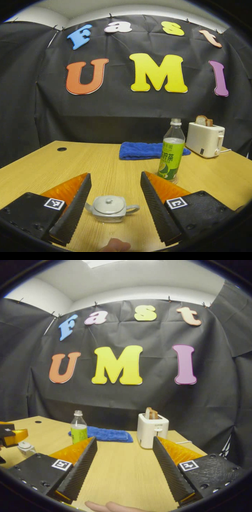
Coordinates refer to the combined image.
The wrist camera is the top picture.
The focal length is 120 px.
<question>Distance of point [24, 162] from the lens? (in metres) Roughly is fine. Answer in JSON.</question>
<answer>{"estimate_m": 0.30}</answer>
<question>Depth reading at the green label at [170, 153]? (in metres) Roughly is fine. Answer in JSON.</question>
<answer>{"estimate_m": 0.26}</answer>
<question>Determine the distance from point [82, 89] to the green label at [170, 153]. (in metres) Roughly is fine. Answer in JSON.</question>
<answer>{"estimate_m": 0.62}</answer>
<question>Compute the depth of the light wooden table at [36, 172] in camera coordinates. (in metres) Roughly is fine. Answer in JSON.</question>
<answer>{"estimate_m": 0.27}</answer>
<question>Which is at less depth: point [116, 82] or point [62, 169]? Answer in JSON.</question>
<answer>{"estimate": "point [62, 169]"}</answer>
